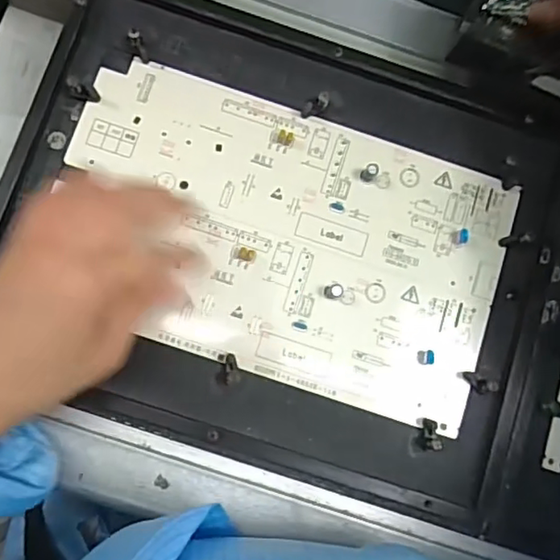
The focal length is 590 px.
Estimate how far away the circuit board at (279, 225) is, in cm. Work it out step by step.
Endpoints: (63, 156), (494, 300)
Actual span ~ 29.3 cm
Span in pixels = sqrt((494 - 63)**2 + (300 - 156)**2) = 454 px
Distance = focal length * actual span / span in pixels = 590 * 29.3 / 454 = 38.1 cm
